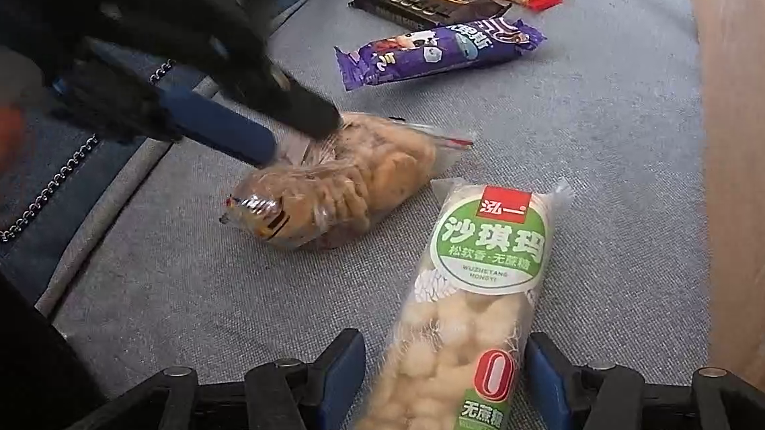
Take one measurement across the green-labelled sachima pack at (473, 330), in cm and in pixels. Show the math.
Actual size ≈ 3.4 cm
Edges: (401, 310), (525, 345)
Size in the image = sqrt((525 - 401)^2 + (345 - 310)^2) = 129 px
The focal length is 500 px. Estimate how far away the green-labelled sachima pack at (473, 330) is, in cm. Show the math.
Distance = focal length * actual size / size in the image = 500 * 3.4 / 129 = 13.2 cm
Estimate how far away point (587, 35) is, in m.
0.289
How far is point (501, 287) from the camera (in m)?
0.133
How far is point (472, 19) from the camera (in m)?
0.291
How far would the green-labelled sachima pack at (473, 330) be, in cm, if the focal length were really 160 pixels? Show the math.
Distance = focal length * actual size / size in the image = 160 * 3.4 / 129 = 4.2 cm
